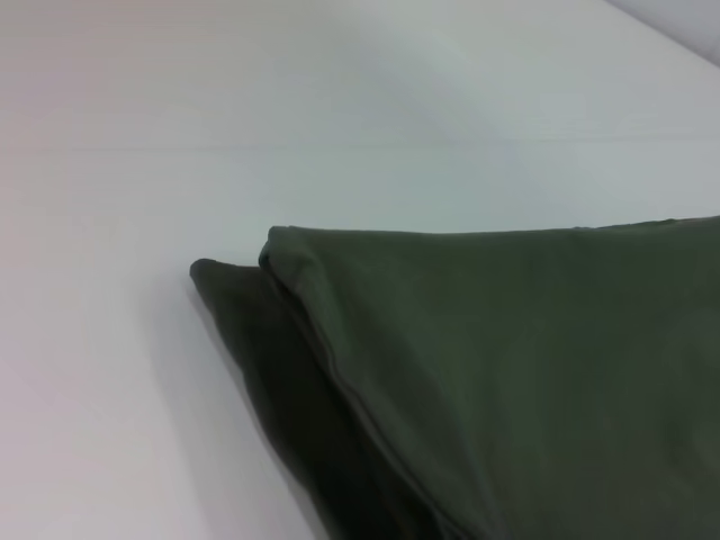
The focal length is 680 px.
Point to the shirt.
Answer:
[518,384]

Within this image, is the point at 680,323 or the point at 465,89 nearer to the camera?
the point at 680,323

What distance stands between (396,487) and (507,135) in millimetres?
372

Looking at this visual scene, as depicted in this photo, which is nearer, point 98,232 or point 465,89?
point 98,232

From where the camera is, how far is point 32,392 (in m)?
0.264

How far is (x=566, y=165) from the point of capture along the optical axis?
1.793 feet

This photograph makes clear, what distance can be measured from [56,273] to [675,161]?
0.526m

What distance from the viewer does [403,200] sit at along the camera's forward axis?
17.33 inches

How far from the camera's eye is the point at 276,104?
50.3 cm

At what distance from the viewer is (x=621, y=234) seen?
0.458 metres

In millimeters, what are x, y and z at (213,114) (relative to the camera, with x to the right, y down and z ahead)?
(-94, -108, 466)

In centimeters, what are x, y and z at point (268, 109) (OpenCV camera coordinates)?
(-6.1, -11.8, 49.3)

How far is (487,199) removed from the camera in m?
0.470

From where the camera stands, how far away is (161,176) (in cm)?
39.5

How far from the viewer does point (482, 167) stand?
508 mm

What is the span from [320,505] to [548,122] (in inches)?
17.96

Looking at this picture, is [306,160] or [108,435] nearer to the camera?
[108,435]

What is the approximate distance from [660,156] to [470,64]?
20.0cm
